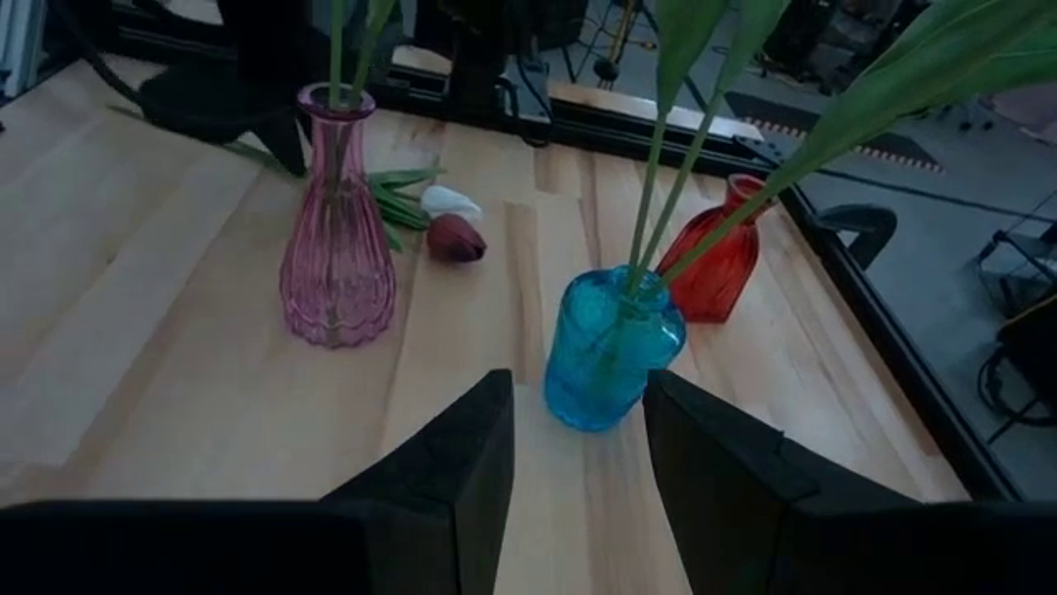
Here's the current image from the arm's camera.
grip width for the blue vase at pixel (618, 333) (inches): 2.5
line length the pink vase at pixel (336, 275) to the red vase at pixel (710, 283) (inches): 10.2
